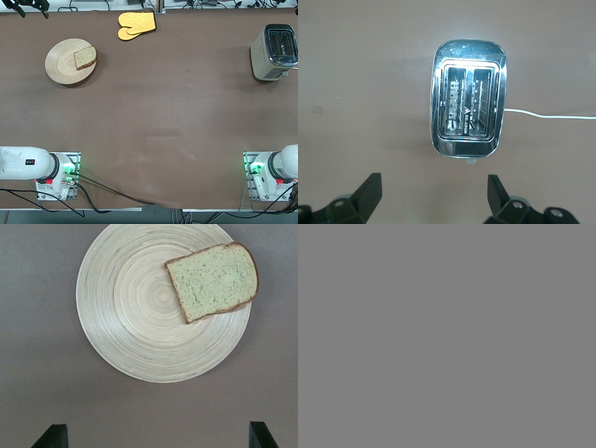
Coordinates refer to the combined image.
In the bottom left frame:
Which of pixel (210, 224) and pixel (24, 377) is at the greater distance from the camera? pixel (24, 377)
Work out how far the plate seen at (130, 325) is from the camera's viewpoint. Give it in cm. 56.2 centimetres
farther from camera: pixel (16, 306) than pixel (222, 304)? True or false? true
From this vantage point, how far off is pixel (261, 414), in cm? 57.2 centimetres
